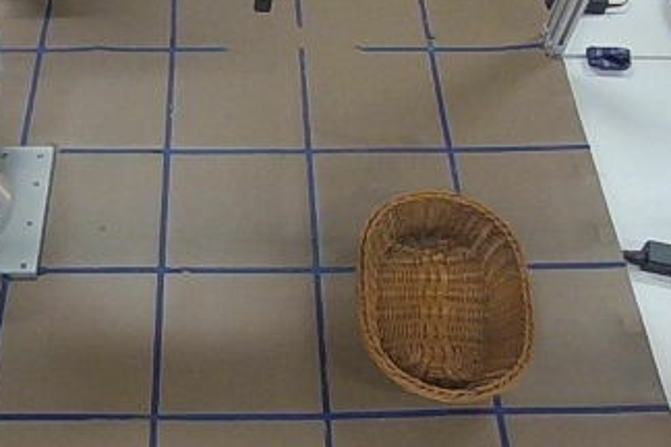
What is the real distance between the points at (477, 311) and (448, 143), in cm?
33.7
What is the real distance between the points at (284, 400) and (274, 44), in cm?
71.7
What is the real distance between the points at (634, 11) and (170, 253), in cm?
113.3
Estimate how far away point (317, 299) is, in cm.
115.7
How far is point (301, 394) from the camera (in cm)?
108.1
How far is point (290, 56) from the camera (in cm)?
141.3
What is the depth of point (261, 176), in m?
1.274
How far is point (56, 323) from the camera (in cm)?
114.0
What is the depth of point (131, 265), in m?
1.186
